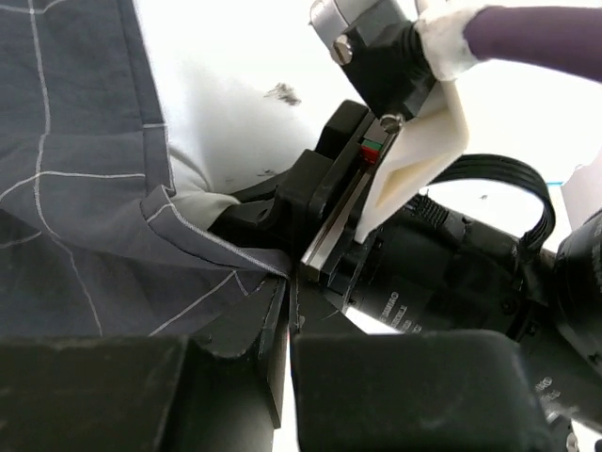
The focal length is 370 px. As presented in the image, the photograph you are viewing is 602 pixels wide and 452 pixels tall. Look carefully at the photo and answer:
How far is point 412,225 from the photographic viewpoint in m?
0.14

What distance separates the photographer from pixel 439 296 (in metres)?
0.14

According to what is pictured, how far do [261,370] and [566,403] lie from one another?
119mm

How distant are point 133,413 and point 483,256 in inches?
5.14

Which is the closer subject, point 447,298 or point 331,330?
point 331,330

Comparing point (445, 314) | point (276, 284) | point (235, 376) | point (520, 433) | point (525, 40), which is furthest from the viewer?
point (445, 314)

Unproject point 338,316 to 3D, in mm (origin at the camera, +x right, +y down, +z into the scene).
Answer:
(8, 21, 90)

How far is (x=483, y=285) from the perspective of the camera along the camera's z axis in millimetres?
133

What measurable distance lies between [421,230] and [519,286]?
0.128 feet

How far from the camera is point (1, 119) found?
22.0 centimetres

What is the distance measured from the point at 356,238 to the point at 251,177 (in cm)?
22.8

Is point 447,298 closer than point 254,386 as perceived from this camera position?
No

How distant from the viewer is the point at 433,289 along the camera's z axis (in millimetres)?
139

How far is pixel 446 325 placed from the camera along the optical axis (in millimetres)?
140

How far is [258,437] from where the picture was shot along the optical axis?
0.249 ft

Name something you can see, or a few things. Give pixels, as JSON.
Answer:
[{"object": "pillowcase", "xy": [75, 188]}, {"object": "pillow", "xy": [236, 122]}]

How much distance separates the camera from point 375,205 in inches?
4.57

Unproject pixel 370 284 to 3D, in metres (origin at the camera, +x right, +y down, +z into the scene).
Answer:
(0.026, 0.021, 0.146)
